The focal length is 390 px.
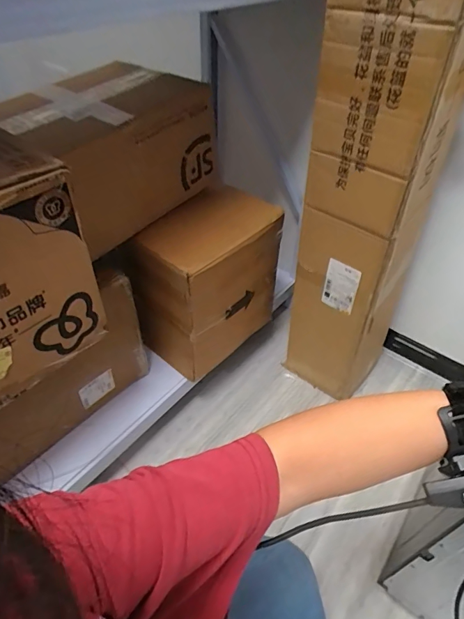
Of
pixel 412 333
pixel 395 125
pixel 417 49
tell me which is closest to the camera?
pixel 417 49

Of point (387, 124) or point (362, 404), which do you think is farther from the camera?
point (387, 124)

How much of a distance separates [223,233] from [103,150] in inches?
10.59

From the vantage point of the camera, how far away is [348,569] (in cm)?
82.8

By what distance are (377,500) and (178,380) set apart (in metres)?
0.556

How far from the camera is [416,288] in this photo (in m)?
1.163

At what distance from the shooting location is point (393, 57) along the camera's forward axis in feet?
1.843

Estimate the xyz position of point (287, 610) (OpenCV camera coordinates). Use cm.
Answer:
(8.1, 43.7, 56.8)

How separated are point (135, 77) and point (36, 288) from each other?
55.8cm

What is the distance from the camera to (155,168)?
2.596ft

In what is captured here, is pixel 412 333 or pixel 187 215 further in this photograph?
pixel 412 333

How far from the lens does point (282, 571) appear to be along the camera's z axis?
60.2 centimetres

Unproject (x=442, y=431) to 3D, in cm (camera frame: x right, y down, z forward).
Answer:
(16.0, 9.3, 29.7)

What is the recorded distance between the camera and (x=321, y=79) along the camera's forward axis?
0.660 metres

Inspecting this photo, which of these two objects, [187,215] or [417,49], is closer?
[417,49]

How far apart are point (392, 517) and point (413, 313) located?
0.585 meters

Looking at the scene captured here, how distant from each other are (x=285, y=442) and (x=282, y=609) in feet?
1.390

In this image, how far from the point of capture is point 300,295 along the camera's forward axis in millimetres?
1038

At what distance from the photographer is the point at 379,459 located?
0.976 feet

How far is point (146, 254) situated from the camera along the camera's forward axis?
731 mm

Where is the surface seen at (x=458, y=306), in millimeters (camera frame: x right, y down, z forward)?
(654, -9, 1127)

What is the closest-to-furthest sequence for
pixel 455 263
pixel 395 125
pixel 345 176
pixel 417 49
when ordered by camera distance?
pixel 417 49
pixel 395 125
pixel 345 176
pixel 455 263

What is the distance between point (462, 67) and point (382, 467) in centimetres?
61.7
